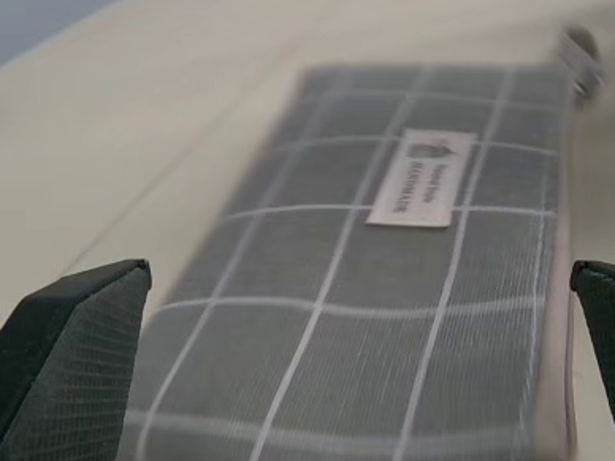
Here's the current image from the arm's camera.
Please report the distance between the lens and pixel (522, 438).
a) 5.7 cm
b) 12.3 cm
b

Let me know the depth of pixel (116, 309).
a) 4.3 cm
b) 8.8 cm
b

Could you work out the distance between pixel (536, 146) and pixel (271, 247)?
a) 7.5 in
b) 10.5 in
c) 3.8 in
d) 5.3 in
c

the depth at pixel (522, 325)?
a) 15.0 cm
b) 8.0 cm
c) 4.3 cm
a

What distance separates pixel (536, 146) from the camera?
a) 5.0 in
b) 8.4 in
b

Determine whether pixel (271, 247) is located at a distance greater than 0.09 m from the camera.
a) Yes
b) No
a

